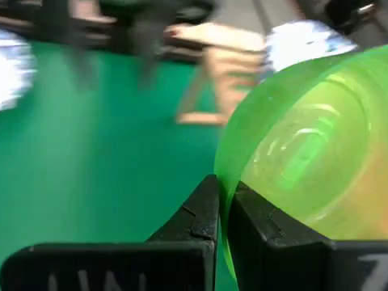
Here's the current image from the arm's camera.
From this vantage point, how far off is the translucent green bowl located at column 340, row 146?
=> Measured from the camera, the translucent green bowl located at column 340, row 146 is 5.9 in away.
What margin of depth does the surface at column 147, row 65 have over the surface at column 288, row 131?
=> In this image, the surface at column 147, row 65 is behind the surface at column 288, row 131 by roughly 3.3 in.
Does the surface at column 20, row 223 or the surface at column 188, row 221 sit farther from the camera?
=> Comparing the surface at column 20, row 223 with the surface at column 188, row 221, the object at greater depth is the surface at column 20, row 223.
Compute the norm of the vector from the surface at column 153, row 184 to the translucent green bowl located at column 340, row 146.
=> Taking depth into account, the surface at column 153, row 184 and the translucent green bowl located at column 340, row 146 are 12.4 in apart.
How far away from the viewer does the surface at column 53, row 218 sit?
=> In this image, the depth of the surface at column 53, row 218 is roughly 13.9 in.
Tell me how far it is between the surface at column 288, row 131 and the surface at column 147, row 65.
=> The straight-line distance between the surface at column 288, row 131 and the surface at column 147, row 65 is 5.4 in.
